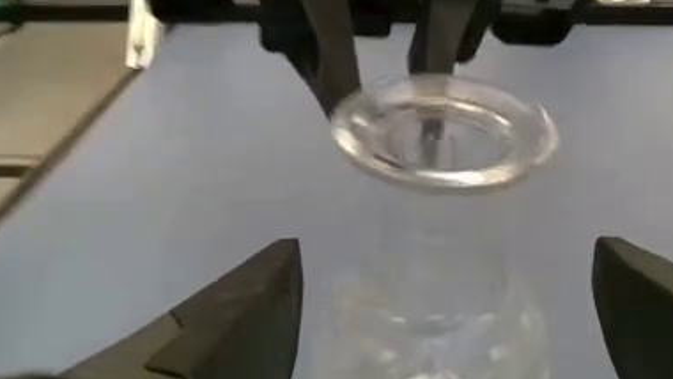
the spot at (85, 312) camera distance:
10.6 in
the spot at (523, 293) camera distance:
10.3 in
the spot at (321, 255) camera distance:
11.4 in
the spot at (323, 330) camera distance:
9.9 in
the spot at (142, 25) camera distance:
19.9 in
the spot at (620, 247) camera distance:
3.8 in
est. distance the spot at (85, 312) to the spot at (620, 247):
9.5 in
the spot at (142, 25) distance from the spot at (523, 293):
15.7 in
